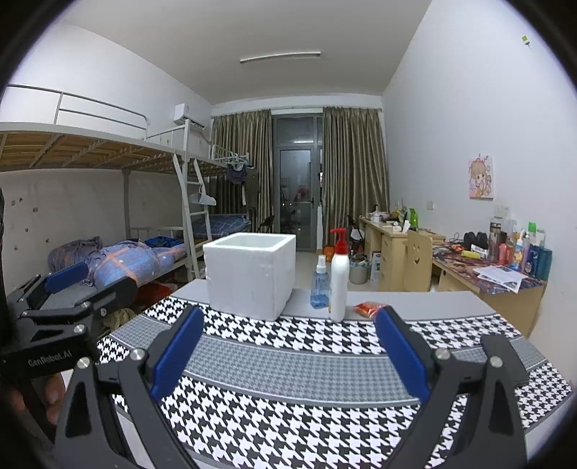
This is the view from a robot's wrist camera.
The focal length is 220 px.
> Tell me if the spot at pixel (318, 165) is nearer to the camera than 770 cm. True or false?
true
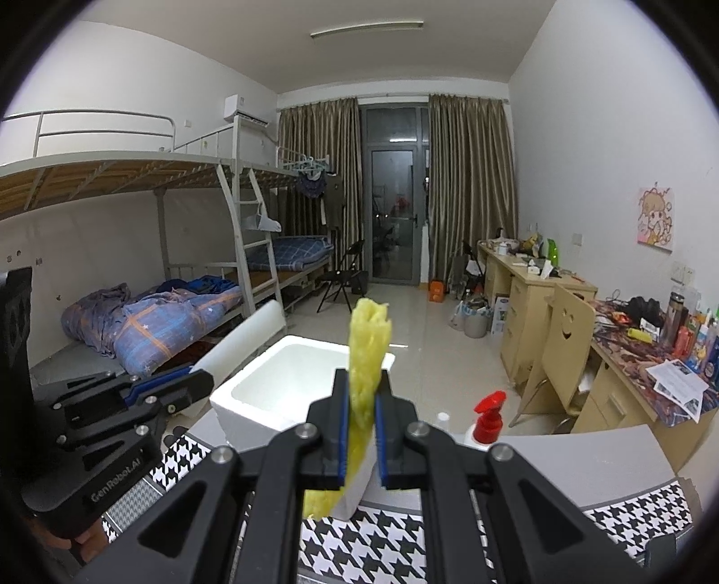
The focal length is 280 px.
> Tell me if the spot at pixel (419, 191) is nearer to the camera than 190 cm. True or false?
false
